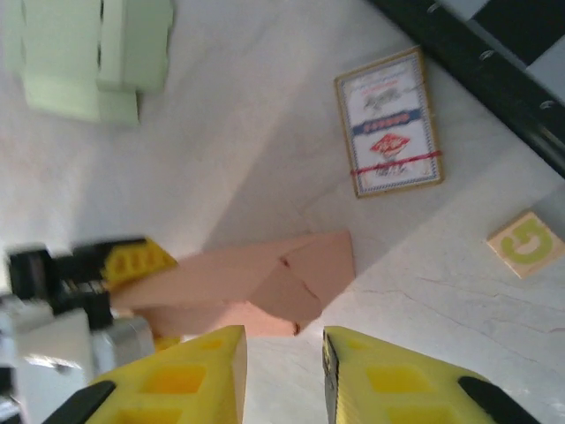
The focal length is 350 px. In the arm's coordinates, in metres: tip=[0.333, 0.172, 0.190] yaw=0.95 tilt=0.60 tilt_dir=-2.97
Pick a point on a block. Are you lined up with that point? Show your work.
Block: at (526, 245)
Going straight down, the gripper lands at: (390, 248)
Error right in the picture ≈ 0.081 m
Error up in the picture ≈ 0.009 m
Picture right, in the arm's axes = (cos(yaw), sin(yaw)) = (cos(0.95), sin(0.95)) = (0.582, 0.813)
Picture up, in the arm's axes = (-sin(yaw), cos(yaw)) = (-0.813, 0.582)
Move = error right × picture right + error up × picture up = 0.081 × (0.582, 0.813) + 0.009 × (-0.813, 0.582) = (0.040, 0.071) m
Goal = tip + move = (0.333, 0.172) + (0.040, 0.071) = (0.373, 0.243) m
Distance to move = √(0.040² + 0.071²) = 0.081 m
Lined up (within 0.02 m)? 0.081 ≥ 0.02, so no
